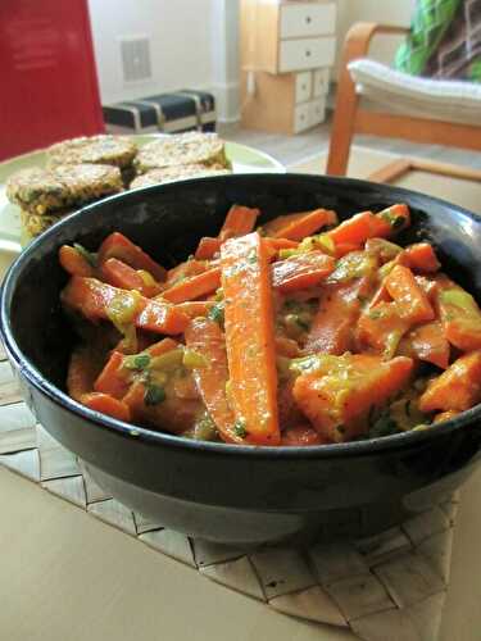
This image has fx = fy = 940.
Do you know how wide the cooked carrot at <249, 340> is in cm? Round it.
2 cm

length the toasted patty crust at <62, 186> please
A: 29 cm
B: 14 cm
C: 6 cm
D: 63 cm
C

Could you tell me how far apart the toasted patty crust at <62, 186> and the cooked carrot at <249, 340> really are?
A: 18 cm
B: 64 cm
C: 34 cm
A

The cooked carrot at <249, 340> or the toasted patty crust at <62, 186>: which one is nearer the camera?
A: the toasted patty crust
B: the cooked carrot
B

